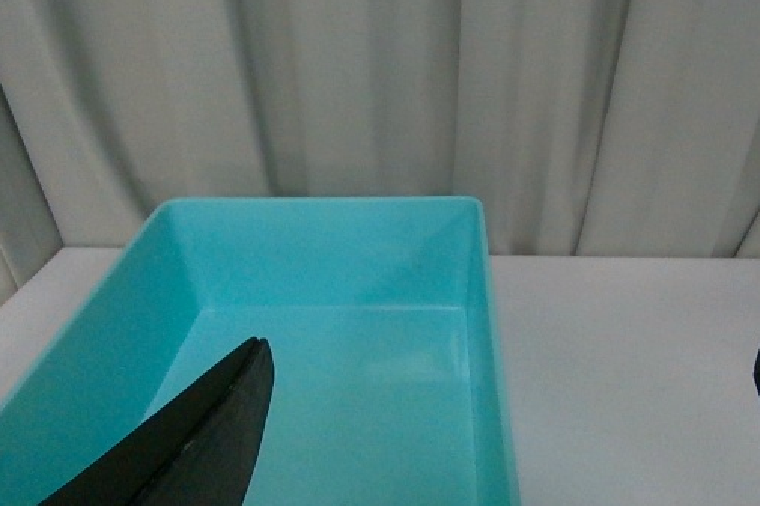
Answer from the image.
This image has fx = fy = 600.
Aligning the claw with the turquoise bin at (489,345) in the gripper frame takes 0.5 inches to the right and 6.3 inches down.
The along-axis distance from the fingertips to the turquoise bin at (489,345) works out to 6.9 inches.
